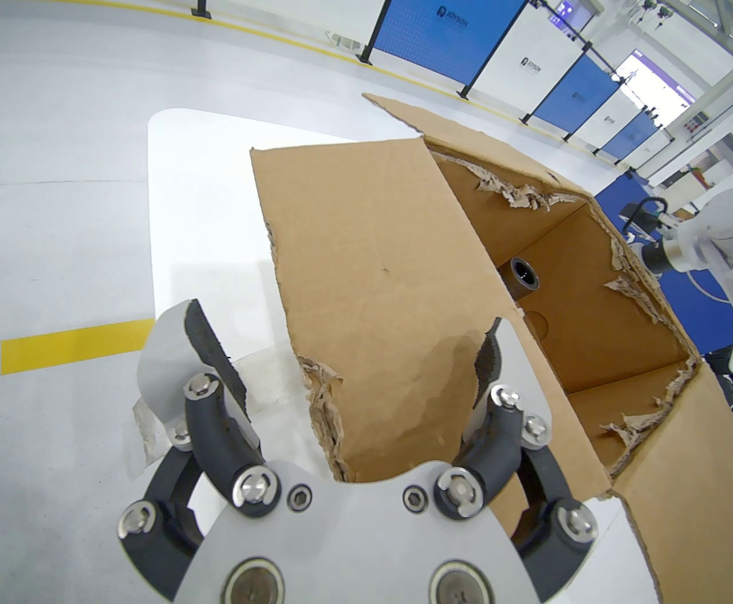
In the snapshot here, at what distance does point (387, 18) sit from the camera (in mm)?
2307

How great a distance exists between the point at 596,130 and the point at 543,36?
90.05 inches

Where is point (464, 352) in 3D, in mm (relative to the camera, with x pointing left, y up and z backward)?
(-50, -20, -124)

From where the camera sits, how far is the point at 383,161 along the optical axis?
166 millimetres

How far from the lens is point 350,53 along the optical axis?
2.474 m

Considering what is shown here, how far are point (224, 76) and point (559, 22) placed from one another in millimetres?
3877

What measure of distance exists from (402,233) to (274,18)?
312.0 centimetres

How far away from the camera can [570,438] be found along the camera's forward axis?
0.385 feet

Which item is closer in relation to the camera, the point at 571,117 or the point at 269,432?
the point at 269,432

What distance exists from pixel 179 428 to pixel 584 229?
0.462 meters

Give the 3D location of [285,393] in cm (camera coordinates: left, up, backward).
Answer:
(5.9, -7.2, -23.2)

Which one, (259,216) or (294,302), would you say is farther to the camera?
(259,216)

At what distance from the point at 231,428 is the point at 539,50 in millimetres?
4758

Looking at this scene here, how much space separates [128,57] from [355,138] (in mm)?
1342

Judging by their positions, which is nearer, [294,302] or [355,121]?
[294,302]

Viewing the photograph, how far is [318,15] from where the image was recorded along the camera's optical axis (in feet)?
7.051

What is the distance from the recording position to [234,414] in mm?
81

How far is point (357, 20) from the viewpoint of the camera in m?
2.261

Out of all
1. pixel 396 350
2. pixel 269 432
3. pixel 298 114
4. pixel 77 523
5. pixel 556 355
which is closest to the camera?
pixel 396 350

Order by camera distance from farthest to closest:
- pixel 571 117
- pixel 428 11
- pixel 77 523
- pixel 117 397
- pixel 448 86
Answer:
pixel 571 117 → pixel 448 86 → pixel 428 11 → pixel 117 397 → pixel 77 523

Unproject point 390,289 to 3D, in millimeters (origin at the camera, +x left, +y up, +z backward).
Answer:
(-17, 9, -130)

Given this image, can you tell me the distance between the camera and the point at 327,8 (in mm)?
2124

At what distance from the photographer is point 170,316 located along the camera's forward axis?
0.094 m
